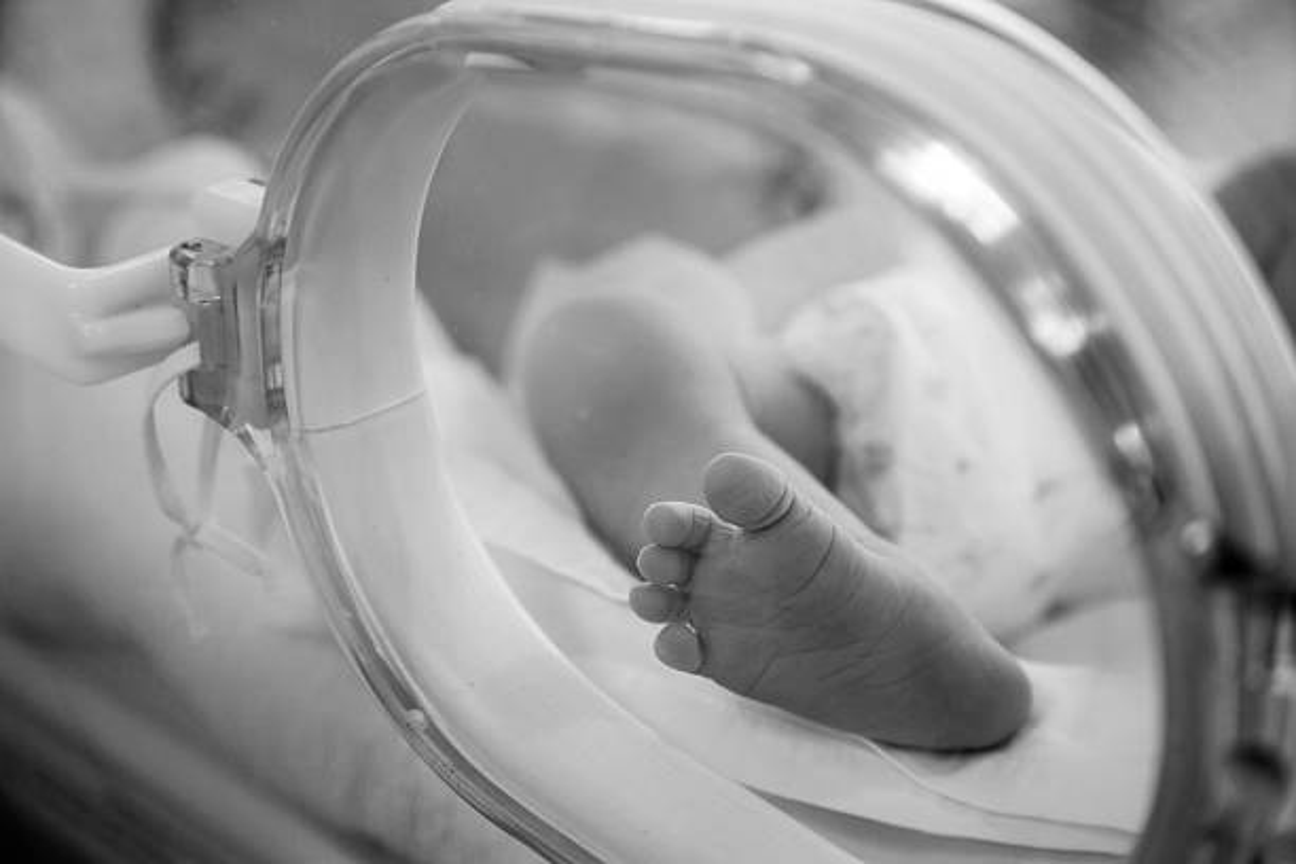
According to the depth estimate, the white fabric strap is 44.9 centimetres from the camera.
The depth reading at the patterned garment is 52.6 centimetres.
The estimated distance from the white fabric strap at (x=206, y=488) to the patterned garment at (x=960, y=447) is 18.1 centimetres.
